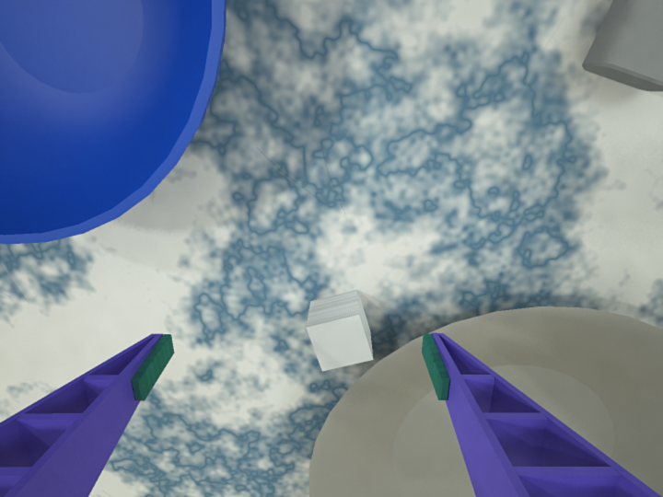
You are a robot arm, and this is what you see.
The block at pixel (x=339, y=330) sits 5.4cm from the gripper's fingertips.
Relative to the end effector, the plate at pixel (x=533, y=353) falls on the right.
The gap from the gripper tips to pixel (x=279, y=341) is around 8.5cm.
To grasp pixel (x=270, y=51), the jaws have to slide left.
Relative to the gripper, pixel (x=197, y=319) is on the left.
